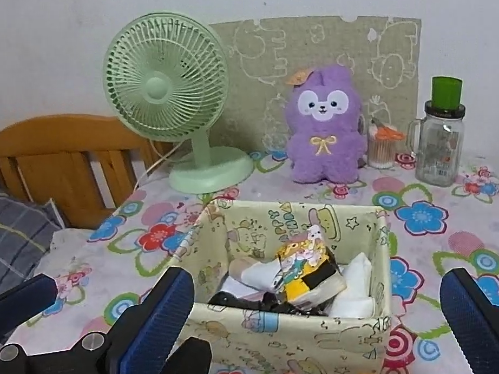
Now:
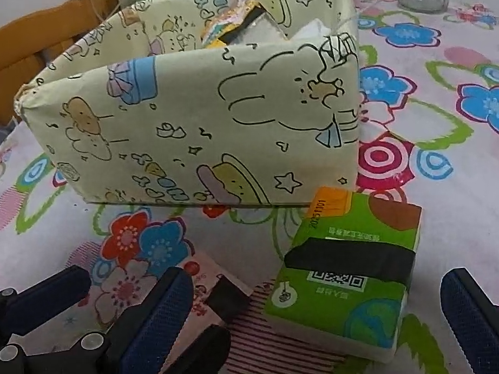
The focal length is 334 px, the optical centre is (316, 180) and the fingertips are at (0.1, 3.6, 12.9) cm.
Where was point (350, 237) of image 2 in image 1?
out of view
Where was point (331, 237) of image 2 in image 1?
out of view
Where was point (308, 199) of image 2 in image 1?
out of view
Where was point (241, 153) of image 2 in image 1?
[318, 358]
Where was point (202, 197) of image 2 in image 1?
[285, 371]
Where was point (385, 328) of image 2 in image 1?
out of view
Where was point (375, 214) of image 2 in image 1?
out of view
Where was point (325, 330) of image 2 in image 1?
out of view
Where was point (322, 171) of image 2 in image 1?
[363, 367]
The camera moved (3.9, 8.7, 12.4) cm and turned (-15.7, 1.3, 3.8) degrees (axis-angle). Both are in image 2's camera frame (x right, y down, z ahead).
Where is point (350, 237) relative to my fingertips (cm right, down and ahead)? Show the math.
In image 1: out of view, so can't triangulate
Depth: about 14.3 cm
Right of the camera = (x - centre x) * depth / focal length = (350 - 316) * 14.3 / 334 = 1.5 cm
Down from the camera = (y - centre y) * depth / focal length = (237 - 180) * 14.3 / 334 = 2.4 cm
From the fingertips = (right, down, depth) - fingertips = (1.5, 2.4, 14.3) - (0.1, 3.6, 12.9) = (1.4, -1.2, 1.4) cm
If I closed now, would that point be between the fingertips? no
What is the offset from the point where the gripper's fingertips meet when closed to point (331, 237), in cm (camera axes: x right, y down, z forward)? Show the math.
In image 1: out of view, so can't triangulate
Depth: about 14.5 cm
Right of the camera = (x - centre x) * depth / focal length = (331 - 316) * 14.5 / 334 = 0.7 cm
Down from the camera = (y - centre y) * depth / focal length = (237 - 180) * 14.5 / 334 = 2.5 cm
From the fingertips = (right, down, depth) - fingertips = (0.7, 2.5, 14.5) - (0.1, 3.6, 12.9) = (0.6, -1.1, 1.6) cm
If I closed now, would that point be between the fingertips? no
